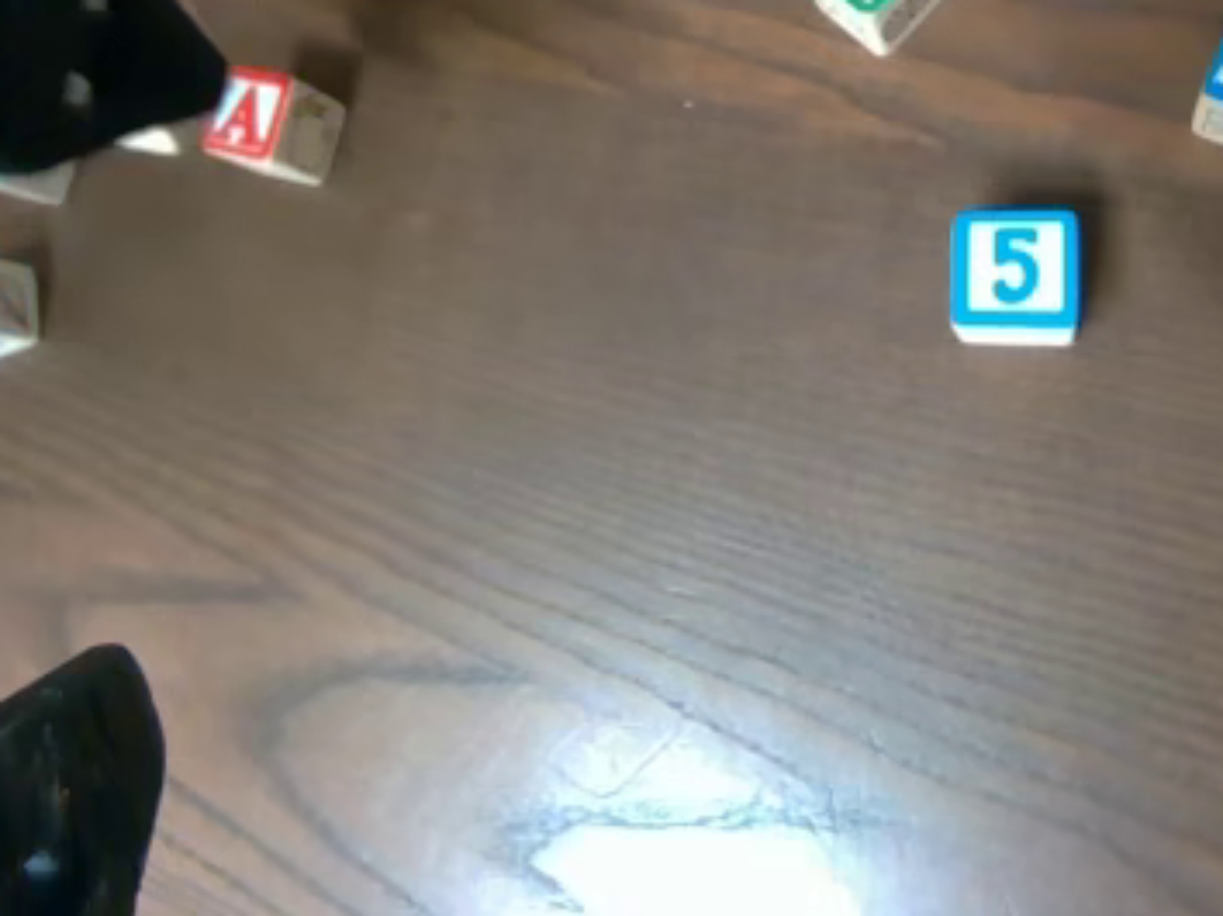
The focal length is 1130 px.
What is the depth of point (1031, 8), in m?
0.32
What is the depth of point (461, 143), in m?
0.37
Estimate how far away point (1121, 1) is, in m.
0.31
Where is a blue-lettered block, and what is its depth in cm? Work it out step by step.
Location: (1013, 278)
Opposite edges: (1015, 212), (1015, 343)
Span in pixels = 343 − 212 = 131 px
Real span ≈ 3.2 cm
Distance from the camera = focal length × real span ÷ span in pixels = 1130 × 3.2 ÷ 131 = 27.6 cm
